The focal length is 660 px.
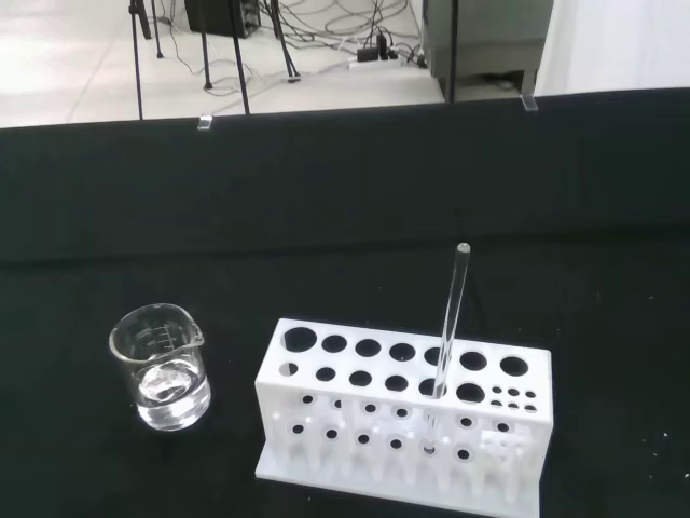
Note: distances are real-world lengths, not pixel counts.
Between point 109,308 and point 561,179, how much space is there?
1.883 feet

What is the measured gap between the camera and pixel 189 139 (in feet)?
3.202

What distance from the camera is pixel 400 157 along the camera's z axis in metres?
0.917

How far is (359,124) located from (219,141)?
20.9cm

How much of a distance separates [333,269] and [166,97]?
220.4 centimetres

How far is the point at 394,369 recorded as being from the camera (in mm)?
521

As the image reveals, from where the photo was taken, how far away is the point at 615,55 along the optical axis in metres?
1.546

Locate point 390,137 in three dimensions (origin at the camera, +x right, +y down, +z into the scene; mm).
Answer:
(62, -178, 955)

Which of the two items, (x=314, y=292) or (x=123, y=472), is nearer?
(x=123, y=472)

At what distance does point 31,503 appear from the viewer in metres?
0.545

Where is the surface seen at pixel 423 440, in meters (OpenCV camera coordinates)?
(0.060, 0.145, 0.527)

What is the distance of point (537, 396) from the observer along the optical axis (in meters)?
0.495

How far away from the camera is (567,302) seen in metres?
0.690

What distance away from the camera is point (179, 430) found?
23.34 inches

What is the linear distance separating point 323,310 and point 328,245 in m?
0.107

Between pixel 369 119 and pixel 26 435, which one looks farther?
pixel 369 119

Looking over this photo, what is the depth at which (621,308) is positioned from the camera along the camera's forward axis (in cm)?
68.2

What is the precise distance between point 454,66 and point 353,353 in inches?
76.57

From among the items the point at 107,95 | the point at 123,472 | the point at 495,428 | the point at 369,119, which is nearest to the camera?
the point at 495,428

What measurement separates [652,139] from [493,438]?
23.34 inches

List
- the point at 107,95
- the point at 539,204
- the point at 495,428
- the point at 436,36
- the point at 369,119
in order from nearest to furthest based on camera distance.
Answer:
the point at 495,428 < the point at 539,204 < the point at 369,119 < the point at 436,36 < the point at 107,95

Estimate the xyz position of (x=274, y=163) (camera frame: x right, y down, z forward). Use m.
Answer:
(-0.103, -0.135, 0.917)

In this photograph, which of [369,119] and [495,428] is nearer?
[495,428]
